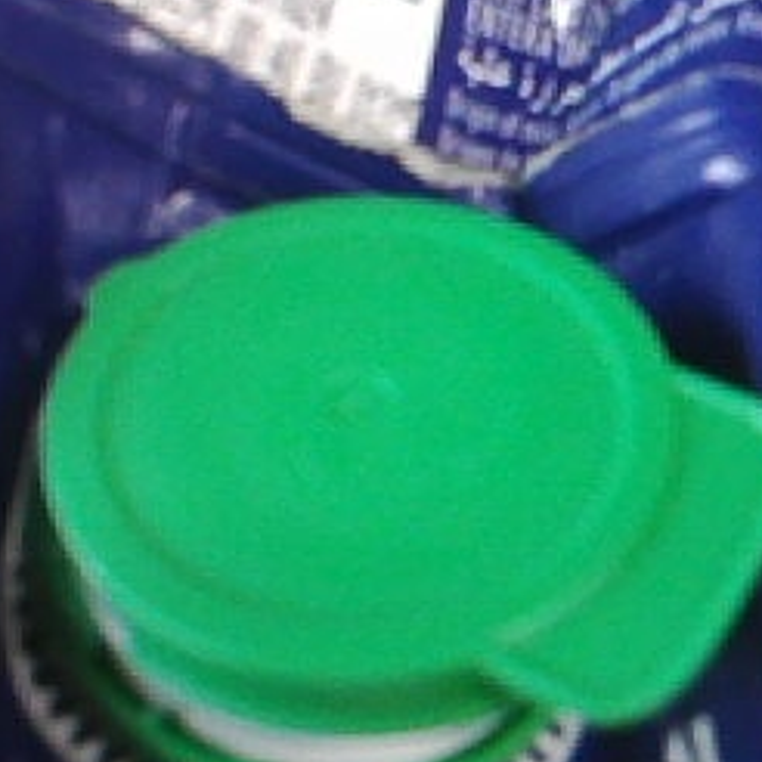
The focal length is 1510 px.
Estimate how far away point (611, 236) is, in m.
0.082
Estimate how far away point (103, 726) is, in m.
0.074
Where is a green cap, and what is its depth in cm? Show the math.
Location: (391, 475)
Edge pixels: (418, 202), (418, 732)
Apparent span = 732 - 202 = 530 px
Physical span ≈ 2.5 cm
Distance = focal length × physical span / apparent span = 1510 × 2.5 / 530 = 7.1 cm
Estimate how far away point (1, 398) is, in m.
0.075
